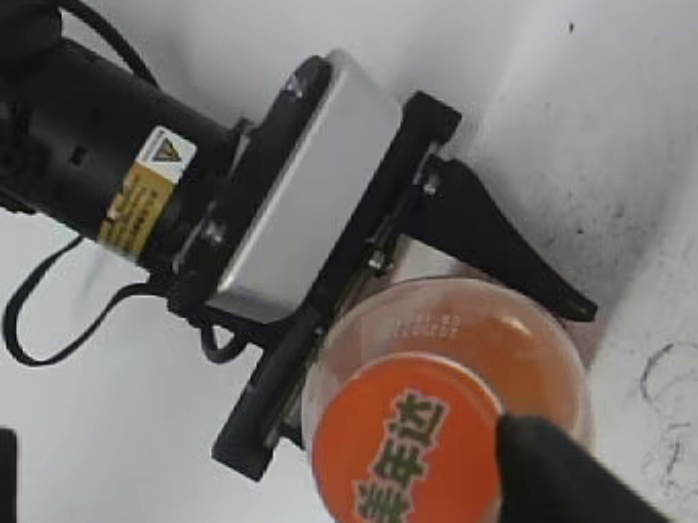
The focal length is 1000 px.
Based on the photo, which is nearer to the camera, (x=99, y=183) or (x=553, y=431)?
(x=553, y=431)

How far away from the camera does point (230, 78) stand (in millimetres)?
413

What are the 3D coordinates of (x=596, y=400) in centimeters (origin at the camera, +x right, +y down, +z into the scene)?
(9.1, 5.2, 37.9)

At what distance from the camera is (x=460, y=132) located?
0.393 m

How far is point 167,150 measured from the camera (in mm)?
313

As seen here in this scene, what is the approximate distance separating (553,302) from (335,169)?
0.115 meters

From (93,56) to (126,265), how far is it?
11.4 cm

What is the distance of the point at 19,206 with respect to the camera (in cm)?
33.7

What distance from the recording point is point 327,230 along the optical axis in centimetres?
26.2

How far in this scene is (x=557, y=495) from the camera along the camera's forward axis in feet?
0.323

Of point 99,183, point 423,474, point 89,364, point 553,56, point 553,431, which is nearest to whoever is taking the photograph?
point 553,431

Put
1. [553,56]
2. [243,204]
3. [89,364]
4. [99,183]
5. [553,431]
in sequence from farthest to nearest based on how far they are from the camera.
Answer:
[89,364] > [553,56] > [99,183] > [243,204] > [553,431]

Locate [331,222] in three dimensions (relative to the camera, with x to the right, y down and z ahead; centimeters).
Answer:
(-0.5, -1.0, 26.2)

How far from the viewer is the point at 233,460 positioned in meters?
0.330

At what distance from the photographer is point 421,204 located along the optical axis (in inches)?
13.22

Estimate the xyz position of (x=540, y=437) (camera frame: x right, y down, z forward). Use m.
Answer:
(0.021, 0.019, 0.112)

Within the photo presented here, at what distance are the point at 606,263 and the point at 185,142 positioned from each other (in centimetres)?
16.4

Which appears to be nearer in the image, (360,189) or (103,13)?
(360,189)

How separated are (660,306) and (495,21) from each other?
12.2cm

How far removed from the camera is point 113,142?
0.311m

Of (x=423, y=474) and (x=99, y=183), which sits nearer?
(x=423, y=474)

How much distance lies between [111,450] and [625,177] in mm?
233

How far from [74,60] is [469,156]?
15.3 cm
